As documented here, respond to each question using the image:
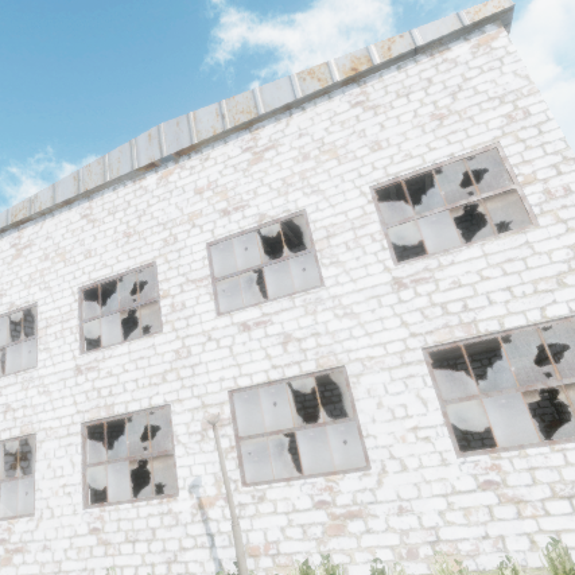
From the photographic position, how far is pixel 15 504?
14.4 metres

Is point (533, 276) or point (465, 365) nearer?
point (533, 276)

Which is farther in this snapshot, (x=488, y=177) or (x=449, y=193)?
(x=449, y=193)

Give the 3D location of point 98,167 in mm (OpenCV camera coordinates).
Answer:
(-6187, -3933, 13252)

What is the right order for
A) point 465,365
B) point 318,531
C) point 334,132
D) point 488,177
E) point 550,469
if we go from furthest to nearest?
point 465,365, point 488,177, point 334,132, point 318,531, point 550,469

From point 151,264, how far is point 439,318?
7.65 m

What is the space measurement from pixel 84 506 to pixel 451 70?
46.9ft

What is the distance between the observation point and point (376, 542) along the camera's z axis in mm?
8827

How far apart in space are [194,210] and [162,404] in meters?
5.36

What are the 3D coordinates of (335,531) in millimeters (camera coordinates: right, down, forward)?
(900, 4847, 9065)

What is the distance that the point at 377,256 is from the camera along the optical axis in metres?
10.2

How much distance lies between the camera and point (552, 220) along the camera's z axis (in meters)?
9.35

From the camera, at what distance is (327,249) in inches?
416

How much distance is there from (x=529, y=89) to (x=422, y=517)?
931cm

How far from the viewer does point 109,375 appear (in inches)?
454

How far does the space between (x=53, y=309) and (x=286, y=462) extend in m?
11.5

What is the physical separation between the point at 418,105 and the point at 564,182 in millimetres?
3625

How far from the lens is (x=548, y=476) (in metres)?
8.36

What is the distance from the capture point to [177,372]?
1095 centimetres

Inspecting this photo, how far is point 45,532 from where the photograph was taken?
10.9 meters

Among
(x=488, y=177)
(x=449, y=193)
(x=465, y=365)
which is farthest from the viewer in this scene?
(x=449, y=193)

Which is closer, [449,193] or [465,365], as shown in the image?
[465,365]

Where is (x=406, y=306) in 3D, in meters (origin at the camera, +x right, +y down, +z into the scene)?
(2.49, 0.38, 9.75)
